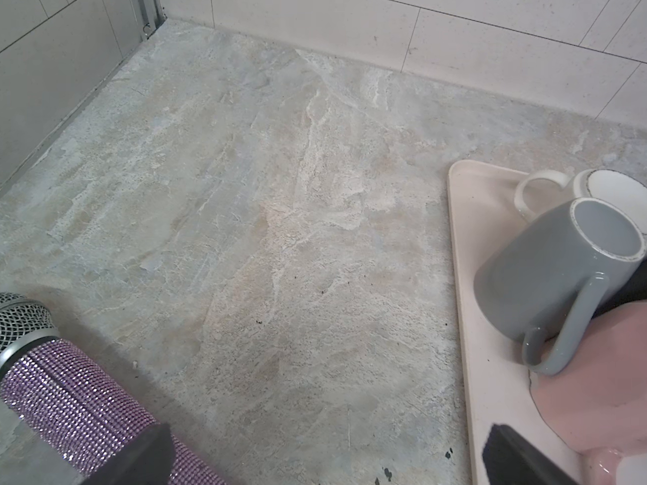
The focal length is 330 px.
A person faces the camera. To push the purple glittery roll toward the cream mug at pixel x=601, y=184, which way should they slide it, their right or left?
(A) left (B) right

A

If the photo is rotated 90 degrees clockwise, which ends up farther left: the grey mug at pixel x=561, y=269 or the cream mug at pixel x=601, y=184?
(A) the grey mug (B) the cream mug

A

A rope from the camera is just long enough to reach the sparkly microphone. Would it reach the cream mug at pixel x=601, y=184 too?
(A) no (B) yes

A

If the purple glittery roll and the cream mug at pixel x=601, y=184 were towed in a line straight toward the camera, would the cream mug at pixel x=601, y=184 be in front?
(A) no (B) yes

A

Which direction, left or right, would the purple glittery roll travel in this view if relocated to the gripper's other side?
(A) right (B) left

A

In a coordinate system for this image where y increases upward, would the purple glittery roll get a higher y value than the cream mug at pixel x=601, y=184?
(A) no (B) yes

A

